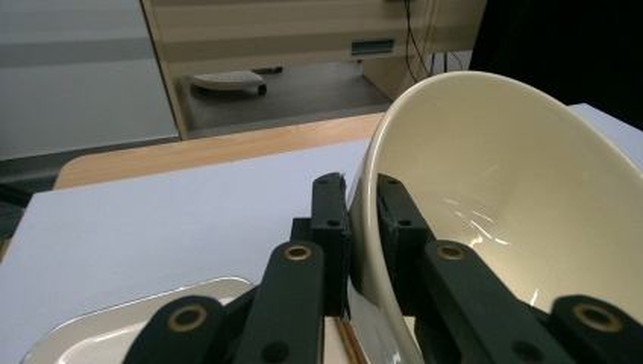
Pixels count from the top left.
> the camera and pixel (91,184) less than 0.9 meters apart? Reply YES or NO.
YES.
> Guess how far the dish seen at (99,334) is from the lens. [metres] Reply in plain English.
Somewhere near 0.232 meters.
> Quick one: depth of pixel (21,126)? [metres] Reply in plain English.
1.195 meters.
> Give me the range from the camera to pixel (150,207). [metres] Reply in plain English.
The depth is 0.334 meters.
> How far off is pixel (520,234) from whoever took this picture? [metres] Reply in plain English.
About 0.132 meters.
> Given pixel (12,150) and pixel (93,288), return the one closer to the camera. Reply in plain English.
Pixel (93,288), it seems.
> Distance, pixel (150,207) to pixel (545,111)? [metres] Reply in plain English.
Just about 0.339 meters.
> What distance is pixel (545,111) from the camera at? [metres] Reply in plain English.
I'd say 0.112 meters.
